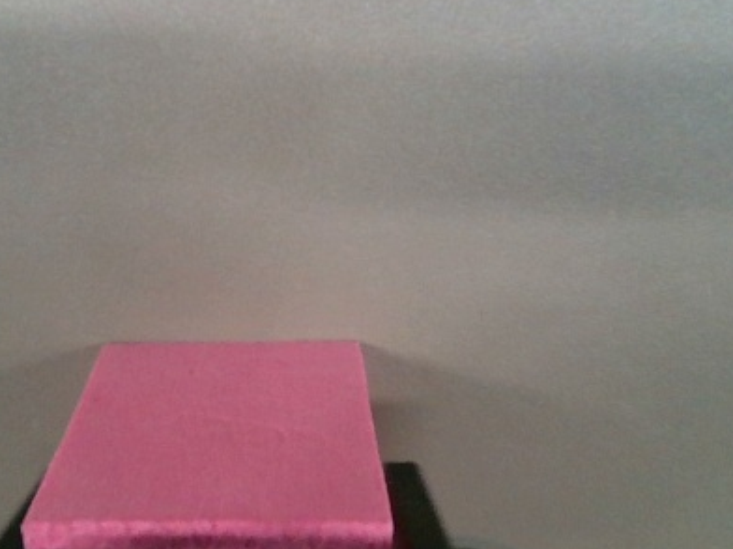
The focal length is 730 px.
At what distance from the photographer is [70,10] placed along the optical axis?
5.29 inches

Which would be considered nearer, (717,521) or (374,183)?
(374,183)

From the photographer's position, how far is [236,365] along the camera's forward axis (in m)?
0.158

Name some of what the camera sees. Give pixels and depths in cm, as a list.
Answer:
- deep-pink foam cube (214,467): 12.6 cm

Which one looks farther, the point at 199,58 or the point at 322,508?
the point at 199,58

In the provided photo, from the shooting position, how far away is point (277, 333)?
0.547ft

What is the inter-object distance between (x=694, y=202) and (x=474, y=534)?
0.323ft

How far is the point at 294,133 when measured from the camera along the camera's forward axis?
149 mm

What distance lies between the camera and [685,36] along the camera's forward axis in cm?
14.9

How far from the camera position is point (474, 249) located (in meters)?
0.163

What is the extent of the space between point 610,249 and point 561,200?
0.054ft

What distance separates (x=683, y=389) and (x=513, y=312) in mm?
47

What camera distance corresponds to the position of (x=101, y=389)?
0.146 m

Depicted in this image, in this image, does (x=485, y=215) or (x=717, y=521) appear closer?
(x=485, y=215)

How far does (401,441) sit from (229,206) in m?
0.073

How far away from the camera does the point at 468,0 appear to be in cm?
14.2

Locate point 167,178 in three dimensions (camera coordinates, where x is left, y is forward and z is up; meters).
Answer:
(0.043, 0.150, 0.021)

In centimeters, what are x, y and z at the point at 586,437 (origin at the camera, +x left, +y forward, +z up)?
(-5.3, 18.6, -3.9)
